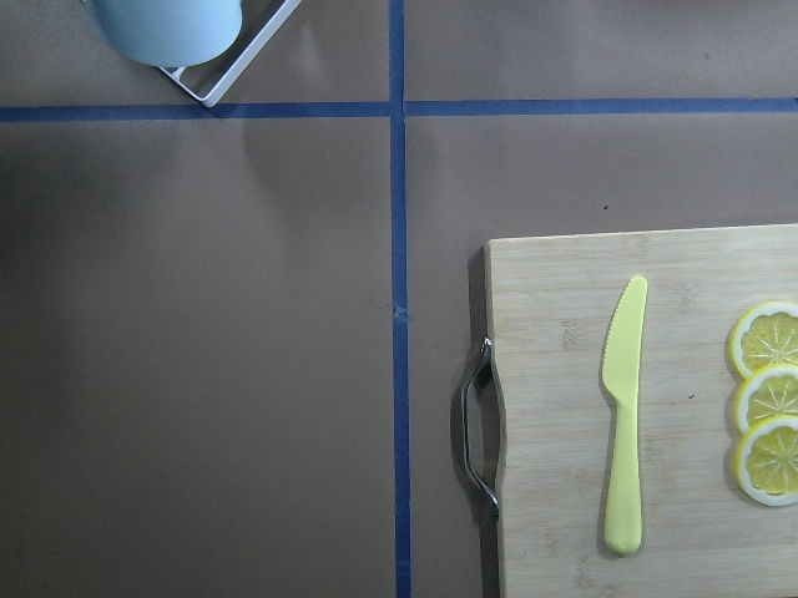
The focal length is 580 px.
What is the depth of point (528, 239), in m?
0.367
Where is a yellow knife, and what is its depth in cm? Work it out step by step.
Position in the image: (625, 336)
Opposite edges: (620, 555), (625, 288)
Size in pixels = sqrt((625 - 620)^2 + (555 - 288)^2) = 267 px
Physical size: about 16.6 cm
Distance from the camera = focal length * physical size / size in pixels = 580 * 16.6 / 267 = 36.1 cm
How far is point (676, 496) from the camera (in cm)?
36.4
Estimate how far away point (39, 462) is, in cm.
36.7
